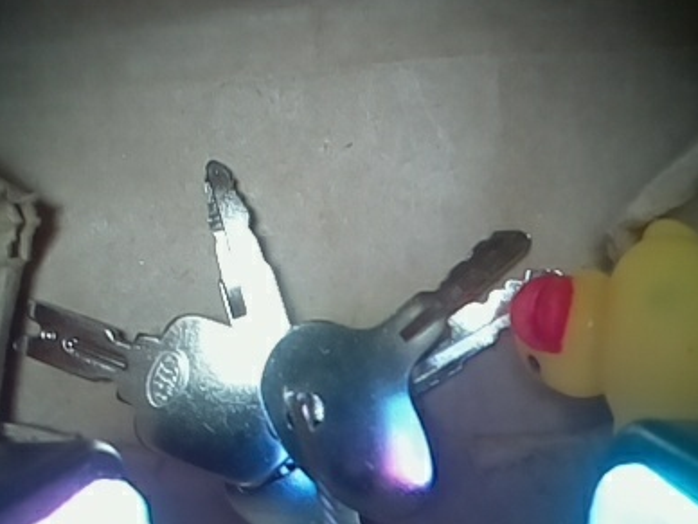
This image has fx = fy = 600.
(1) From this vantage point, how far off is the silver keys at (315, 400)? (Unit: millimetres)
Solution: Roughly 91 mm from the viewpoint.
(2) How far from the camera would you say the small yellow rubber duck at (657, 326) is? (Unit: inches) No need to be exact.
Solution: 3 in from the camera.
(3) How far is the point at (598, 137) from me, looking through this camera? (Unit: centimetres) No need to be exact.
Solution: About 10 cm from the camera.
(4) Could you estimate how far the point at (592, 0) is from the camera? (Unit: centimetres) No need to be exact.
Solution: I'd say 10 cm.
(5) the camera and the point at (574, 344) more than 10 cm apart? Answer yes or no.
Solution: no
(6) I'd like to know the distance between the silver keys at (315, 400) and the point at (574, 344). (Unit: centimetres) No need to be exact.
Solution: Approximately 4 cm.
